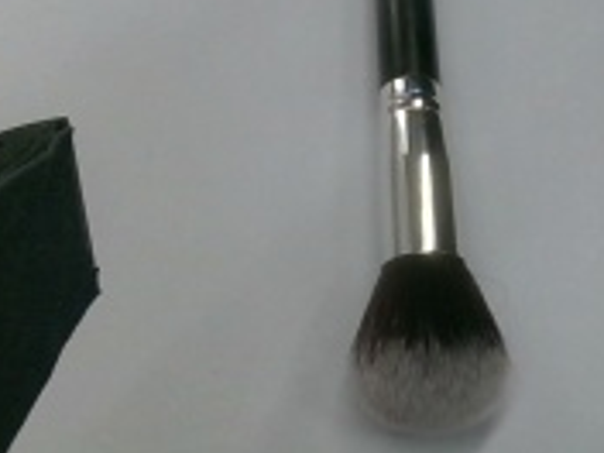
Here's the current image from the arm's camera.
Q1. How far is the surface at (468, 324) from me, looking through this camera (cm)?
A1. Close to 15.8 centimetres.

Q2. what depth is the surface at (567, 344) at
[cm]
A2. The camera is 18.1 centimetres from the surface at (567, 344).

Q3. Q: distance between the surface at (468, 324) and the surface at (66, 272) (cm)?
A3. Roughly 9.2 centimetres.

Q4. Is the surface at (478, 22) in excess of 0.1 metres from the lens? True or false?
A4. true

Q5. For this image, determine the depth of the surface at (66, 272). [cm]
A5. Roughly 9.4 centimetres.

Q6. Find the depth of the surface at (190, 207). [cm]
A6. Roughly 19.9 centimetres from the viewpoint.

